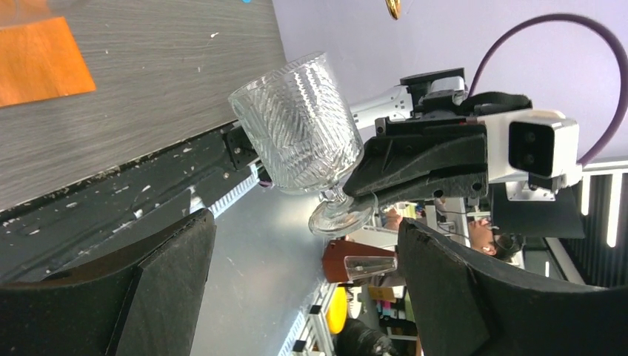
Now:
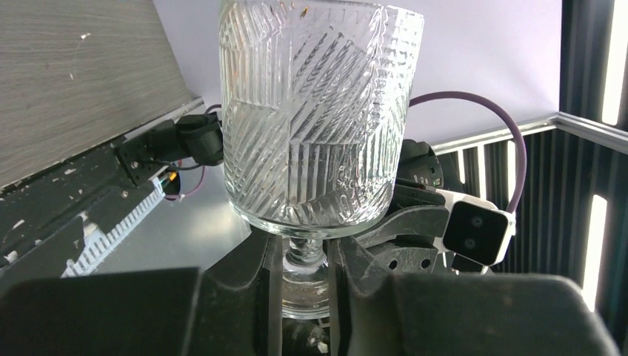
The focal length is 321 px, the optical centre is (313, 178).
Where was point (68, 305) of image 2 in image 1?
on the gripper
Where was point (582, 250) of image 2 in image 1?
out of view
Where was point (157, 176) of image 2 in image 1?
[254, 162]
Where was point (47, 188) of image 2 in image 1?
[169, 161]
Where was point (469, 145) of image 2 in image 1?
[596, 172]
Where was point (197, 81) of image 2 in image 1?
hidden
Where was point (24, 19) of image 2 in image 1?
[173, 22]
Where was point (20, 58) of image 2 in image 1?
[165, 53]
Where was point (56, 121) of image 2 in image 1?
[183, 106]
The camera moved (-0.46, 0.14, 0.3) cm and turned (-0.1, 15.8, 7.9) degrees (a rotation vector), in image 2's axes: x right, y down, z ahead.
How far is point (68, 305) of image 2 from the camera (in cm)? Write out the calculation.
Match in image 1: it moves with the camera, so can't triangulate
Estimated depth ≈ 3.2 cm
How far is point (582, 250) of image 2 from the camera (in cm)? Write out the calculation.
Match in image 1: out of view, so can't triangulate
Estimated depth ≈ 165.8 cm
